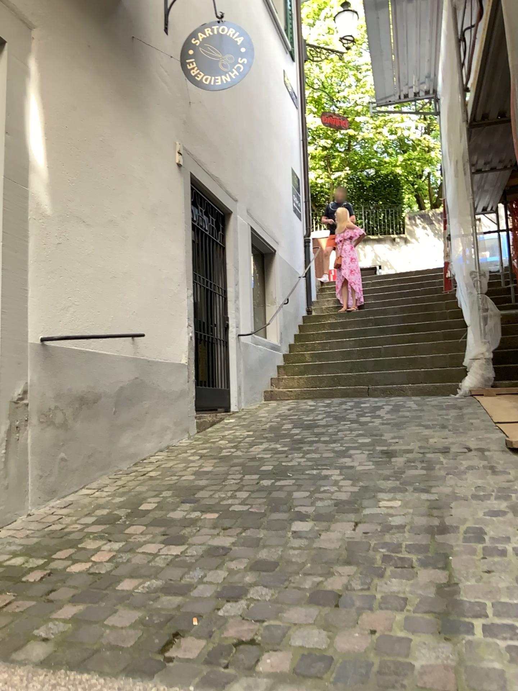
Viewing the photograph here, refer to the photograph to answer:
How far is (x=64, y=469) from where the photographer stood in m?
3.14

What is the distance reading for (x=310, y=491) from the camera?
2.83 m

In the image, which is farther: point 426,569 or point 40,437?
point 40,437

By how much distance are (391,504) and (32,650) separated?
1527mm

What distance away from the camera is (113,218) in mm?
3822

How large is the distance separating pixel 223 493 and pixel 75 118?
2.38 m

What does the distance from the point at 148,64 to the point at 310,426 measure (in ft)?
10.1

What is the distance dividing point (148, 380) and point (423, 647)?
300 cm

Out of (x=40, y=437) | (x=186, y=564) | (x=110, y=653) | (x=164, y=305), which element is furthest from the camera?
(x=164, y=305)

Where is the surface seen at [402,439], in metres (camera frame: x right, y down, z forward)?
(0.93, 0.63, 3.79)

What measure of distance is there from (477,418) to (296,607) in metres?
3.11

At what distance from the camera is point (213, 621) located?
1621 mm

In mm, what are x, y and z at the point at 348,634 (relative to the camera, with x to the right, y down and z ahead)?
(227, 750, 1484)

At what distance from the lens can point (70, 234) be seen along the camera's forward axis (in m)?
3.35

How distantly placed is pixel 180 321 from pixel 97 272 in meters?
1.16

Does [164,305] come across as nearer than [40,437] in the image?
No

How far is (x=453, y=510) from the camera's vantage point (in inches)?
93.1

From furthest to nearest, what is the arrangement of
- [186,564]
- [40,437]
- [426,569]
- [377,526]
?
[40,437]
[377,526]
[186,564]
[426,569]

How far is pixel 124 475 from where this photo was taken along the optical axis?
348 centimetres

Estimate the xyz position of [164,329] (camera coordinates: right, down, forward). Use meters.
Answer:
(-0.73, -0.11, 4.39)

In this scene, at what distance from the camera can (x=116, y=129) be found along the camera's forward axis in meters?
3.93

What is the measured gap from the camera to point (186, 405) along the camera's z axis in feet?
15.5
